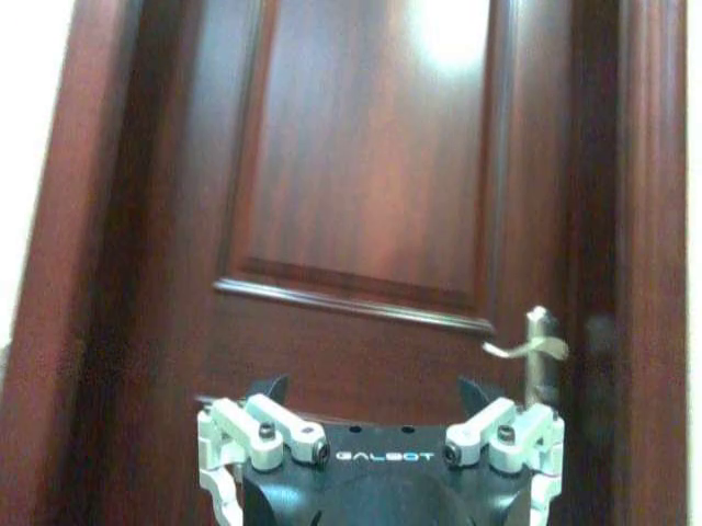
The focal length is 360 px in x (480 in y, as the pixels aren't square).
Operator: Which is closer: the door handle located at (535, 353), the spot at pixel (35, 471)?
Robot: The spot at pixel (35, 471).
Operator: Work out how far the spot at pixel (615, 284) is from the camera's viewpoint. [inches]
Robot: 19 inches.
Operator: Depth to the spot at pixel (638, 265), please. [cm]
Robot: 46 centimeters.
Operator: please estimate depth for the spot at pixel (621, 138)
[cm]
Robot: 49 centimeters.
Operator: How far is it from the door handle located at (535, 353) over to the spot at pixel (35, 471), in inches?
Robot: 26 inches.
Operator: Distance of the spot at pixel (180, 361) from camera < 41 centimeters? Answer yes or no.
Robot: No.
